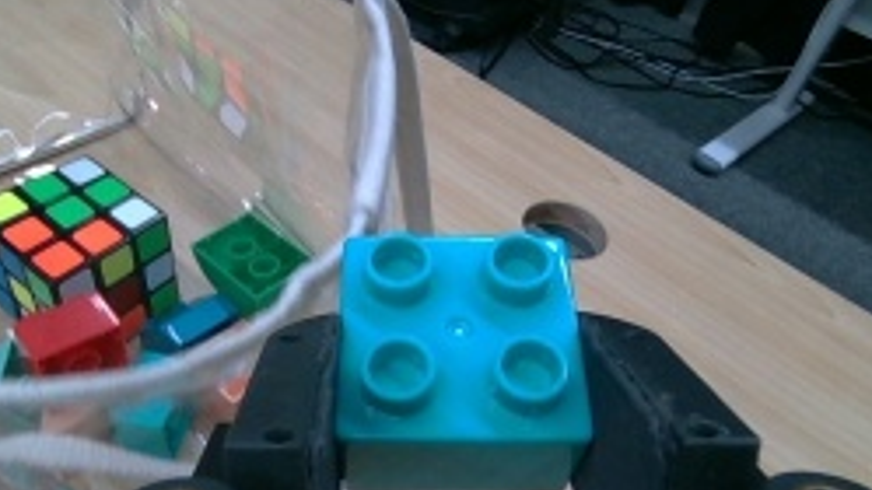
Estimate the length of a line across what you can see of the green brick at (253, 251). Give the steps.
Actual span ≈ 3.7 cm
Endpoints: (216, 289), (275, 230)
Span in the image = sqrt((275 - 216)^2 + (289 - 230)^2) = 83 px
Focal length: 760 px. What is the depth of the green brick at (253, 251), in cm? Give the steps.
Distance from the camera = focal length * actual span / span in the image = 760 * 3.7 / 83 = 33.9 cm
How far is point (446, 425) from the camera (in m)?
0.086
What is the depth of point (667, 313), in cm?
40.0
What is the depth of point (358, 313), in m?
0.096
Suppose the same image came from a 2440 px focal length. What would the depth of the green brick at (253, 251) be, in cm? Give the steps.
Distance from the camera = focal length * actual span / span in the image = 2440 * 3.7 / 83 = 108.8 cm
